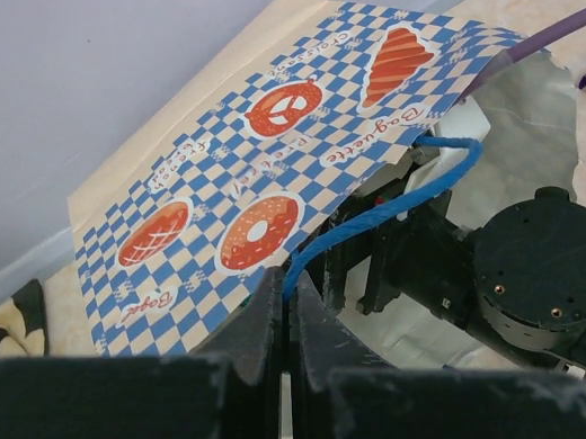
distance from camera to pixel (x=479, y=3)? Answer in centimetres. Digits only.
52.8
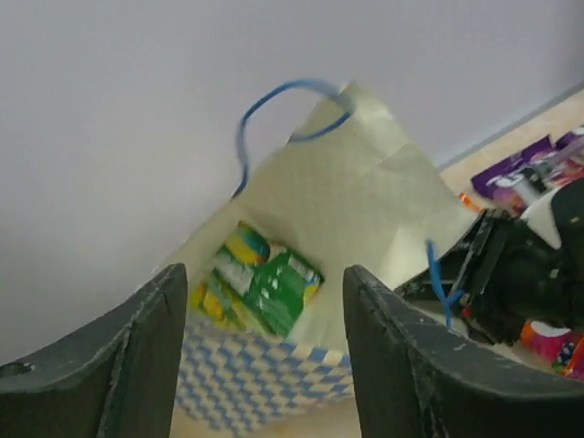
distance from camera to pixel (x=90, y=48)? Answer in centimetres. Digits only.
49.0
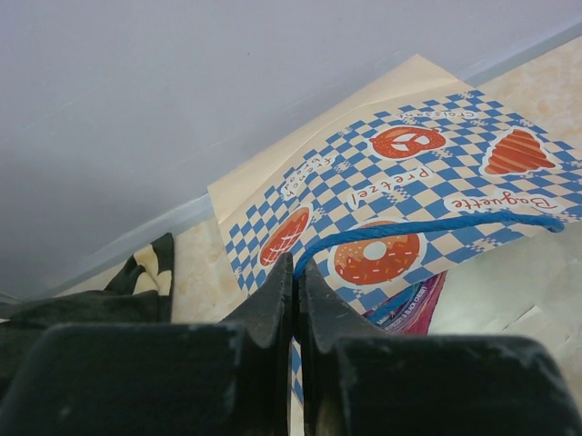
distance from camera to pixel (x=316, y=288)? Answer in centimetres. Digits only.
10.5
